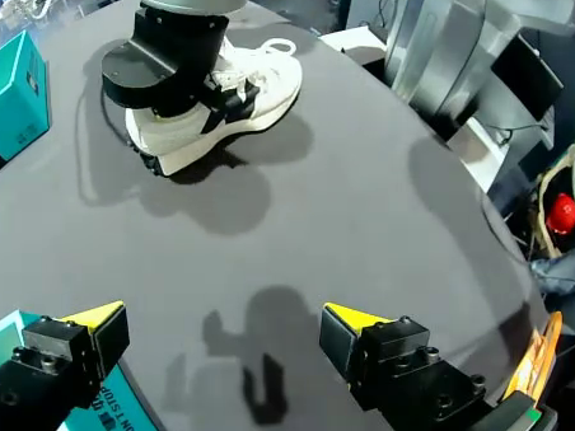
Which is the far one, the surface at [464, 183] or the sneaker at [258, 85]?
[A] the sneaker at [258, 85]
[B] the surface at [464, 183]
B
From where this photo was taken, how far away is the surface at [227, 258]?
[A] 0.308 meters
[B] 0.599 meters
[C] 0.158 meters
A
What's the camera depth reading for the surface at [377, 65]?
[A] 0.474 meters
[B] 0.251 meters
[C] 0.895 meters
C
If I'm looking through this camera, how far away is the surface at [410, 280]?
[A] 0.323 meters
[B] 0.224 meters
A
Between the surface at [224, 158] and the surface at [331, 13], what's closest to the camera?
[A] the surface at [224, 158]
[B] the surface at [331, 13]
A
